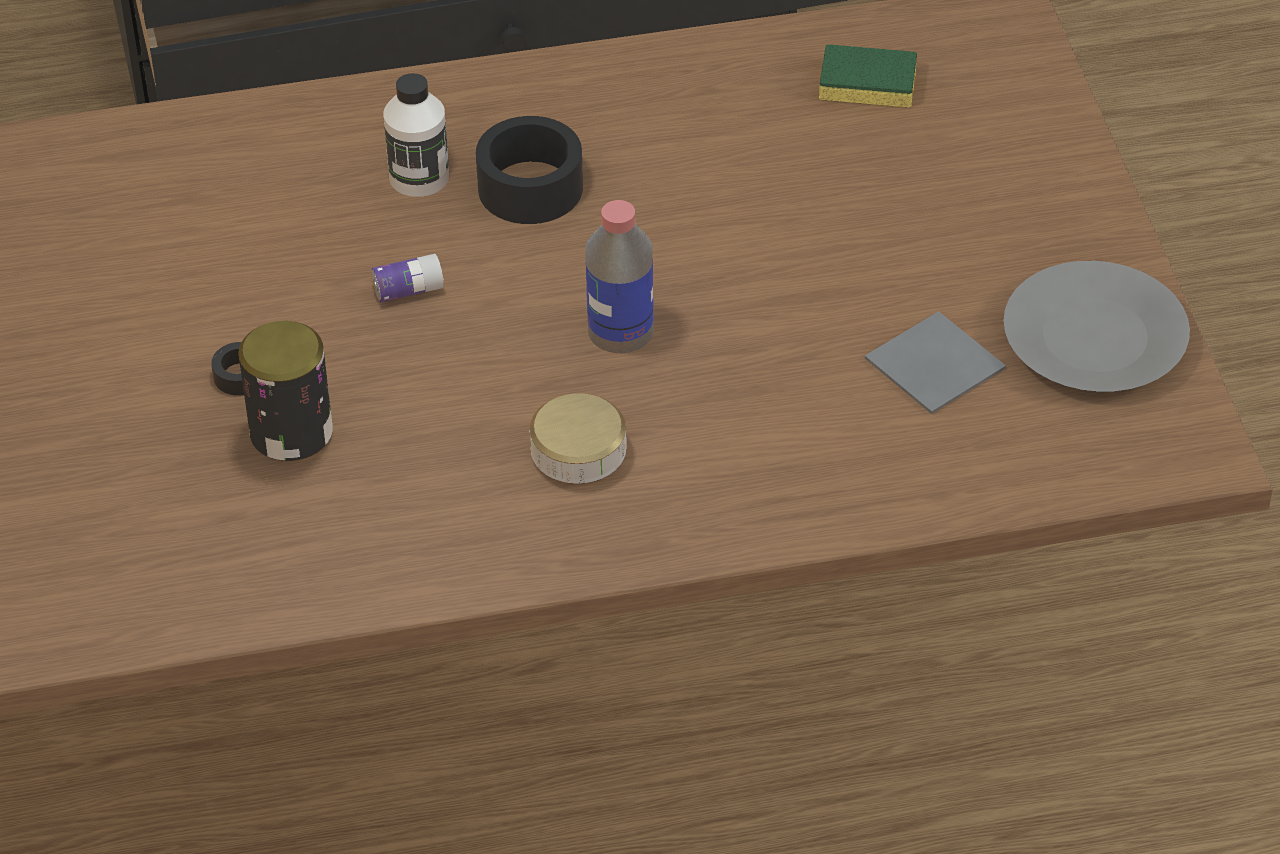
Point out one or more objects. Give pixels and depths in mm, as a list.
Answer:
- sponge (868, 75): 3220 mm
- plate (1096, 326): 3007 mm

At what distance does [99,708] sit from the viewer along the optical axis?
350.8 cm

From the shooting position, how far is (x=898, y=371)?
2970mm

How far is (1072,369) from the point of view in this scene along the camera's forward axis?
2965 millimetres

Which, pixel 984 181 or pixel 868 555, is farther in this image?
pixel 984 181

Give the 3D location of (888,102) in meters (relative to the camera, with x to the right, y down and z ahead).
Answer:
(0.245, -0.319, 3.220)

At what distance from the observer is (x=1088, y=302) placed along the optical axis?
9.936 ft

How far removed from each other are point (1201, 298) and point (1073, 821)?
0.803 meters

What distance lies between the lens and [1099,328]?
300.5cm

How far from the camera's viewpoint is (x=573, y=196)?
311.9 cm

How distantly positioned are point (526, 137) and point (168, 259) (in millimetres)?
362

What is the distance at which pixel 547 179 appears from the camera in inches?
121.51

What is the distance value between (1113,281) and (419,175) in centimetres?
66.4

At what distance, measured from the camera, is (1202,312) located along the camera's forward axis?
390.3 cm

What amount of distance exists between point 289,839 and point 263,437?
0.652 m

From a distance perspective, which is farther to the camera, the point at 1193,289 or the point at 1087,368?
the point at 1193,289

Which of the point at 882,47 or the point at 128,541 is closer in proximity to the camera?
the point at 128,541

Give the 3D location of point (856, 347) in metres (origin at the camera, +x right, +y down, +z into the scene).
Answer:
(0.198, -0.073, 2.997)
